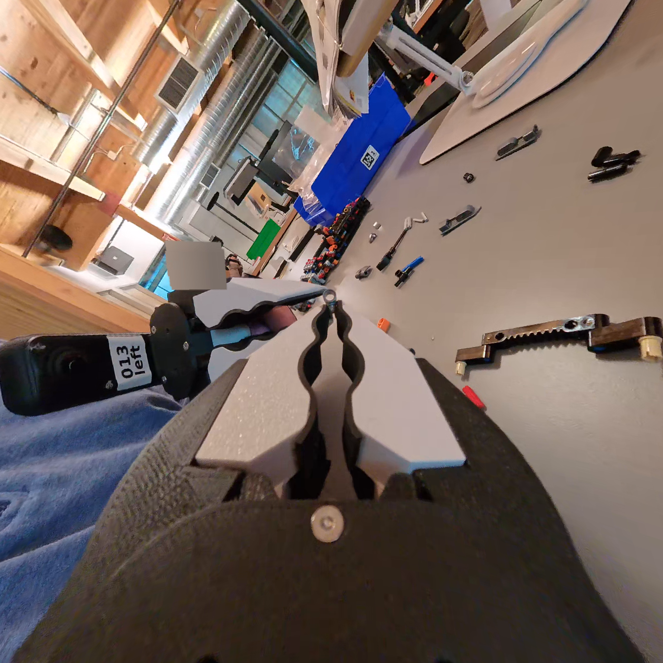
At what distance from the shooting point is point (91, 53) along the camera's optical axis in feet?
9.037

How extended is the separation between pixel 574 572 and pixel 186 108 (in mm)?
5503

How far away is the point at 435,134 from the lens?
0.429 m

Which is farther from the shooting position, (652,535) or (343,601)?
(652,535)

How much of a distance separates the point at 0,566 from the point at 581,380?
1.048 feet

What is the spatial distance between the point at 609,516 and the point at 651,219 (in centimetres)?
13.5

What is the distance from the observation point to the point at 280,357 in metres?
0.094

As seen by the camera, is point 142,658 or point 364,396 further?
point 364,396

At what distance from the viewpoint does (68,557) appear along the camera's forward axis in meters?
0.171

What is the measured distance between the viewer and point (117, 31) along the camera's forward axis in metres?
3.344

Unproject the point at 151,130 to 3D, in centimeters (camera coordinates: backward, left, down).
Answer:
(-390.0, 252.0, -282.0)

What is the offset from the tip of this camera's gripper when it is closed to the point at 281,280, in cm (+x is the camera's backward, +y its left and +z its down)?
(-1.4, 3.0, -1.5)

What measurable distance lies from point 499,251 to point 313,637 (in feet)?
0.745

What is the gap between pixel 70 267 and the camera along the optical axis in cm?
442.3

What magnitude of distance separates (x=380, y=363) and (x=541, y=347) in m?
0.105

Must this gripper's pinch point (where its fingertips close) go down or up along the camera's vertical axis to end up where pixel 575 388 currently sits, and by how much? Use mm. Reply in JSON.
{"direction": "down", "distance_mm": 40}

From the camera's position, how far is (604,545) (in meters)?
0.093

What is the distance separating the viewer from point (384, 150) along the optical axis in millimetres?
620

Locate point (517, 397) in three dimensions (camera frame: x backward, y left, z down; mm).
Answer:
(-140, -94, 33)

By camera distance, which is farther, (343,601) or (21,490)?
(21,490)

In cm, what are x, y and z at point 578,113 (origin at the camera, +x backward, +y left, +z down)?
(-20.7, -18.5, -16.2)

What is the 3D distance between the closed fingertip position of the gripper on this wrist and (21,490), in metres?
0.248

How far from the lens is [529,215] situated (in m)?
0.196

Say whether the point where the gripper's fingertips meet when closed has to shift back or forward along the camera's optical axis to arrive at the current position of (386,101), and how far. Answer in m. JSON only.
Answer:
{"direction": "forward", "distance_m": 0.436}

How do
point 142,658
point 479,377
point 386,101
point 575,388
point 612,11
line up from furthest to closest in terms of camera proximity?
point 386,101 > point 612,11 > point 479,377 > point 575,388 > point 142,658

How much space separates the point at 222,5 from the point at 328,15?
5.570 metres

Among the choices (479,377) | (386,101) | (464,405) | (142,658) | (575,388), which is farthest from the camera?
(386,101)
